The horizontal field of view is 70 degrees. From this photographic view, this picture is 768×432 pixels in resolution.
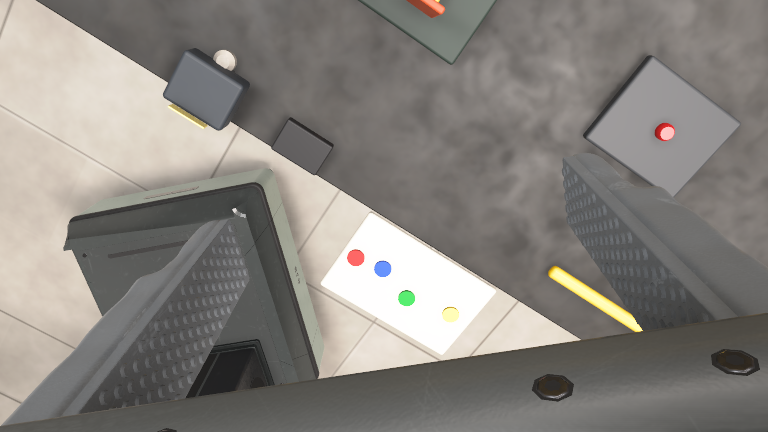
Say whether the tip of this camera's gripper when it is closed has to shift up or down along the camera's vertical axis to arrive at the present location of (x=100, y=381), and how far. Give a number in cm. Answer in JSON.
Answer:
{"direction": "down", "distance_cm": 3.1}

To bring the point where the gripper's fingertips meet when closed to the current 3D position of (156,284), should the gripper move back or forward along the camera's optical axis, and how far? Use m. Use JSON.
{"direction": "back", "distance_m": 0.040}

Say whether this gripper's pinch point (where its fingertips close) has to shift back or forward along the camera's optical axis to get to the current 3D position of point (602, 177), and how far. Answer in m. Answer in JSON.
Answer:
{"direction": "back", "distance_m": 0.034}

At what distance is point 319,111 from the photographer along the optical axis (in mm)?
522

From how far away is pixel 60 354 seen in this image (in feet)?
5.561

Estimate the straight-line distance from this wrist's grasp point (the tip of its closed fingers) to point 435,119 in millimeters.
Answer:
351

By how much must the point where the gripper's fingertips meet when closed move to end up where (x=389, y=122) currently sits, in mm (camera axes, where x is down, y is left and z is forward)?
(-91, -1, 338)

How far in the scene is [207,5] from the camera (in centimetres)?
49.0

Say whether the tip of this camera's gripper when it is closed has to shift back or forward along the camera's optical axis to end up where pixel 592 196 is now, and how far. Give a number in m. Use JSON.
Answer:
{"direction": "back", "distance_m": 0.040}

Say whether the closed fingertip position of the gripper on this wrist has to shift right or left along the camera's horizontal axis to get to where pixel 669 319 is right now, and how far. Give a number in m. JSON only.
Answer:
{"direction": "right", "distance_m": 0.052}

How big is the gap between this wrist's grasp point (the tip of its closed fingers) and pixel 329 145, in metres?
0.348

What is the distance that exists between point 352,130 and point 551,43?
19.7cm

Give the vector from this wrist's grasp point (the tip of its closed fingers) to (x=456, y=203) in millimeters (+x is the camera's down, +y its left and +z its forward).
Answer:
(-14, -68, 366)

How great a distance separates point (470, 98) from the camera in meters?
0.513

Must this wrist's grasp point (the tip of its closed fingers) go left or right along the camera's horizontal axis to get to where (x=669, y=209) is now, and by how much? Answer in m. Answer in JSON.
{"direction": "right", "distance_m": 0.060}

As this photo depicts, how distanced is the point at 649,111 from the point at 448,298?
0.868ft

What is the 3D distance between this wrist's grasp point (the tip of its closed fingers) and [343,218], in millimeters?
1313

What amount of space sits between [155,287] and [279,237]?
1212mm

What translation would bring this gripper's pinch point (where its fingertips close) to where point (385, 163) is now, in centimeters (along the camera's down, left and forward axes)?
(-5.3, 0.3, 35.3)

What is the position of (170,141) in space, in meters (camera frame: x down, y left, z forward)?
(-0.194, 0.555, 1.430)
